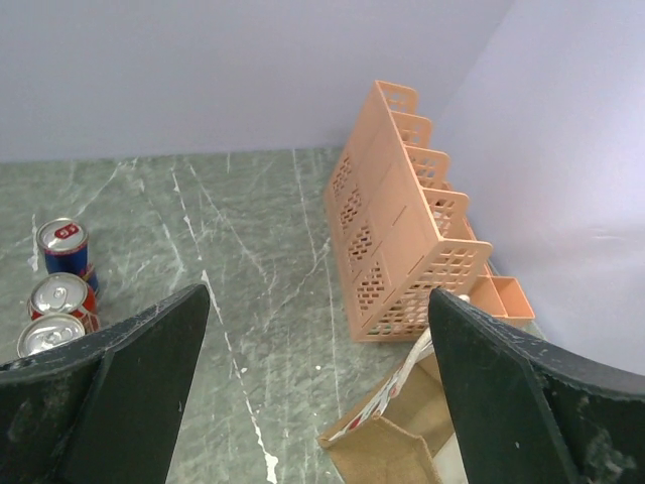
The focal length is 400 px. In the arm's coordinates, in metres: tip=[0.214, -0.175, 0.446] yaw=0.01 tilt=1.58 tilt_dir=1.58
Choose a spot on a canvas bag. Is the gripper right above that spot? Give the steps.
Canvas bag: pixel (386, 441)
Where the gripper would land: below the image
Gap right in the image ≈ 0.181 m
Gap up in the image ≈ 0.039 m
Image right, in the arm's axes = (cos(yaw), sin(yaw)) = (cos(0.01), sin(0.01)) = (1.000, 0.010)
Image up, in the arm's axes = (-sin(yaw), cos(yaw)) = (-0.010, 1.000)
Move = gap right * image right + gap up * image up = 0.181 * (1.000, 0.010) + 0.039 * (-0.010, 1.000) = (0.181, 0.041) m
Target = tip + move = (0.214, -0.175) + (0.181, 0.041) = (0.395, -0.134) m
Distance to move = sqrt(0.181^2 + 0.041^2) = 0.186 m
Lined up (within 0.02 m)? 0.186 >= 0.02, so no
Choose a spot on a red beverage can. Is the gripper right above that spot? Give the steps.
Red beverage can: pixel (63, 292)
Where the gripper would land: below the image
Gap right in the image ≈ -0.197 m
Gap up in the image ≈ 0.154 m
Image right, in the arm's axes = (cos(yaw), sin(yaw)) = (cos(0.01), sin(0.01)) = (1.000, 0.010)
Image up, in the arm's axes = (-sin(yaw), cos(yaw)) = (-0.010, 1.000)
Move = gap right * image right + gap up * image up = -0.197 * (1.000, 0.010) + 0.154 * (-0.010, 1.000) = (-0.199, 0.152) m
Target = tip + move = (0.214, -0.175) + (-0.199, 0.152) = (0.015, -0.023) m
Distance to move = sqrt((-0.199)^2 + 0.152^2) = 0.250 m
Lined up (within 0.02 m)? 0.250 >= 0.02, so no
